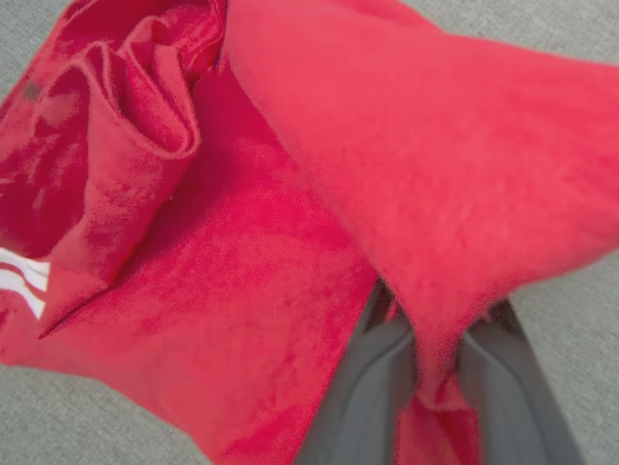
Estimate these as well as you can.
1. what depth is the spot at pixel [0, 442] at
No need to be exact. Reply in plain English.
The estimated depth of the spot at pixel [0, 442] from the camera is 8 in.
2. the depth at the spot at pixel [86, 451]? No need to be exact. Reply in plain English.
Relative to the camera, the spot at pixel [86, 451] sits at a depth of 8 in.
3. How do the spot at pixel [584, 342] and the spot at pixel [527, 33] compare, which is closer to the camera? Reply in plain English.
Out of the spot at pixel [584, 342] and the spot at pixel [527, 33], closest to the camera is the spot at pixel [584, 342].
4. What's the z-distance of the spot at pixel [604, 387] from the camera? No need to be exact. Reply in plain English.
From the viewpoint of this photo, the spot at pixel [604, 387] is 7 in away.
